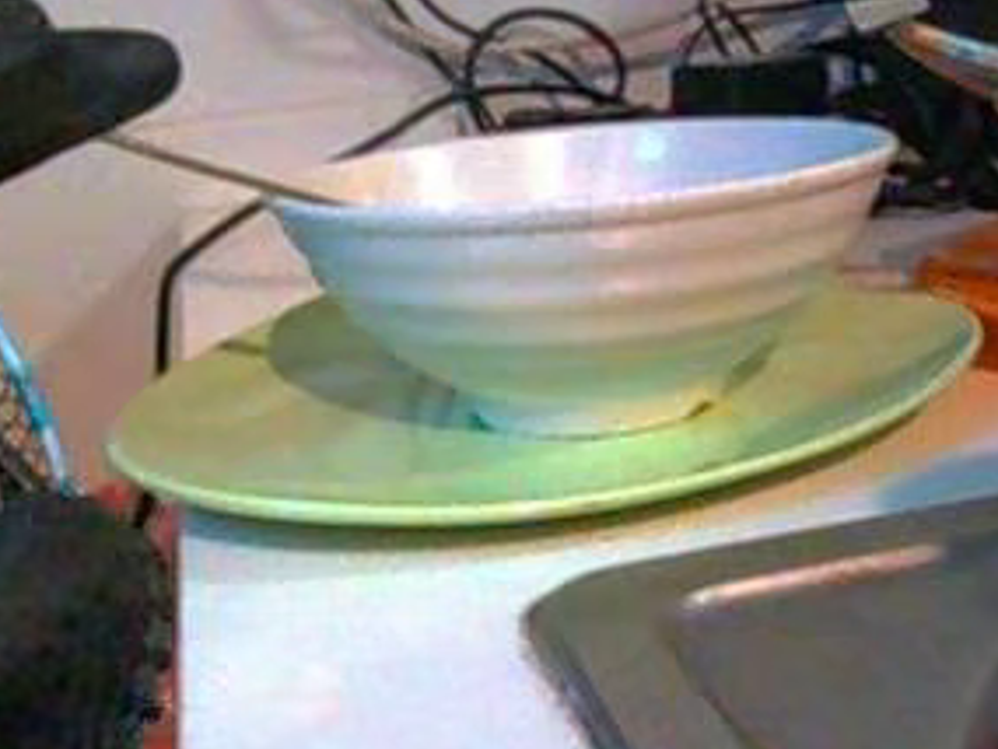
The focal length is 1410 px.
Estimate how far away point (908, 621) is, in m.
0.245
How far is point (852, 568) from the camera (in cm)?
26.6
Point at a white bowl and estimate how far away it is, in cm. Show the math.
Position in the image: (590, 271)
Opposite edges: (345, 308), (846, 250)
Apparent size = √((846 - 345)² + (308 - 250)²) = 504 px
Physical size ≈ 11.9 cm
Distance = focal length × physical size / apparent size = 1410 × 11.9 / 504 = 33.3 cm
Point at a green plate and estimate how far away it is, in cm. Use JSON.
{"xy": [295, 421], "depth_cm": 38.4}
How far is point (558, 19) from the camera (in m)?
0.841
